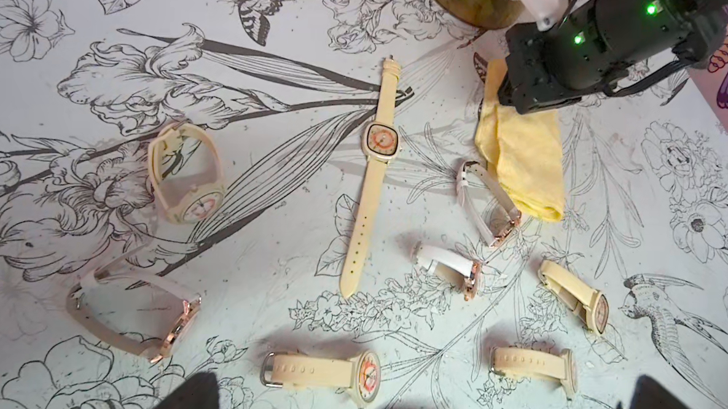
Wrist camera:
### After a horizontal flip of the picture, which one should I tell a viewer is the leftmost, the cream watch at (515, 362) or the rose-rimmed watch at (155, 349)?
the cream watch

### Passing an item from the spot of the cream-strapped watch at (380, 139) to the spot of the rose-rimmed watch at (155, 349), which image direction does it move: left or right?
left

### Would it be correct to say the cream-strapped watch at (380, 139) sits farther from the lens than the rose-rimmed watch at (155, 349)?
yes

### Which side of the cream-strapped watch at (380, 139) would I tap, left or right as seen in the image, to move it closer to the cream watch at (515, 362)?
left

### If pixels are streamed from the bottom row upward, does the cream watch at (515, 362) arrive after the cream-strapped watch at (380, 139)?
no

